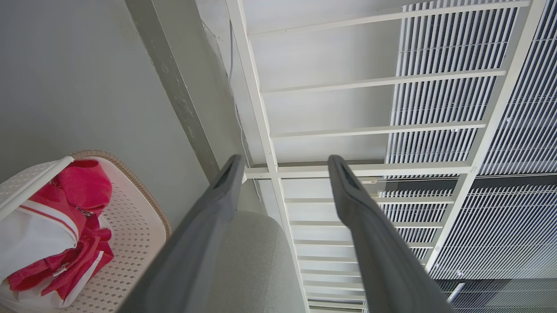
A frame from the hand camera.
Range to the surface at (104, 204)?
Estimated at 0.352 m.

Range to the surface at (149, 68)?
Estimated at 0.599 m.

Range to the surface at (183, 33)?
Estimated at 0.652 m.

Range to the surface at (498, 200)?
Estimated at 0.983 m.

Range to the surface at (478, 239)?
Estimated at 1.143 m.

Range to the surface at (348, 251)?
Estimated at 1.300 m.

